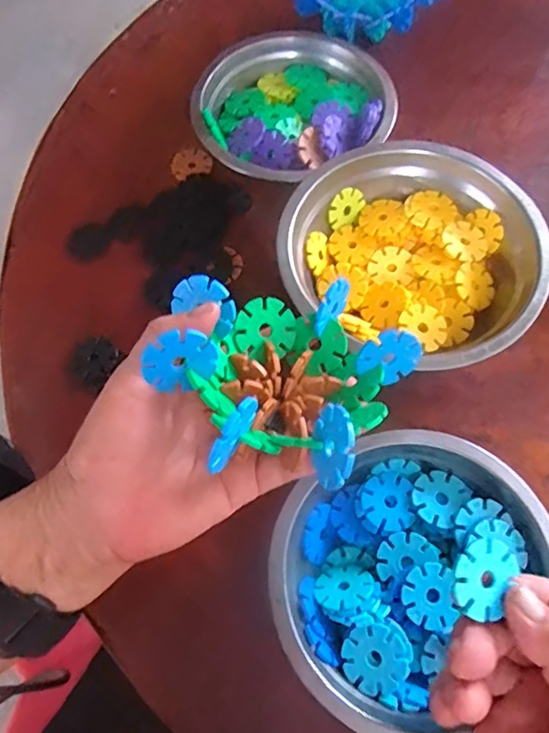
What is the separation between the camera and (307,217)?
36.6cm

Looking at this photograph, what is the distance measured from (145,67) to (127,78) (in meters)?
0.019

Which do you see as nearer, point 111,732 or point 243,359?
point 243,359

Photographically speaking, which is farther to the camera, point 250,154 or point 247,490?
point 250,154

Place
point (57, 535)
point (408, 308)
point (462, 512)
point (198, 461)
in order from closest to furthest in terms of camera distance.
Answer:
1. point (57, 535)
2. point (198, 461)
3. point (462, 512)
4. point (408, 308)

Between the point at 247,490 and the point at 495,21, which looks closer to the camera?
the point at 247,490

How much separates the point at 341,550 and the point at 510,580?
0.102 metres

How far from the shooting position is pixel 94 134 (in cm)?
43.3

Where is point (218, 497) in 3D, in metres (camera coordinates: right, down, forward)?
(-0.026, 0.061, 0.256)

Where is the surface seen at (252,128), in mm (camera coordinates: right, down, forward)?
(-16, -172, 398)

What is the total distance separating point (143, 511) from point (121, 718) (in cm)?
26.5

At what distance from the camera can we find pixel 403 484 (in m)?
0.308

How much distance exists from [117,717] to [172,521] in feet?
0.858

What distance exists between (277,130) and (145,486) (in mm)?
276

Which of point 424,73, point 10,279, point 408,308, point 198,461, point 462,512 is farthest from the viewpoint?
point 424,73

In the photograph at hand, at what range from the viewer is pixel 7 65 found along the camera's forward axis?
1.180 metres

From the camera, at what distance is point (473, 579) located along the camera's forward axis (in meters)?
0.223

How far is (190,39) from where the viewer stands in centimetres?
46.9

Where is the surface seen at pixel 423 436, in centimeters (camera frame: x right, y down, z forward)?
(8.2, 3.8, 30.1)

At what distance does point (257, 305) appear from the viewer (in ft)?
0.895

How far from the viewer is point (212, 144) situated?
0.387m

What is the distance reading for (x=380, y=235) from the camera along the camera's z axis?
0.385 meters

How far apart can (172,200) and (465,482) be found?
0.287 metres
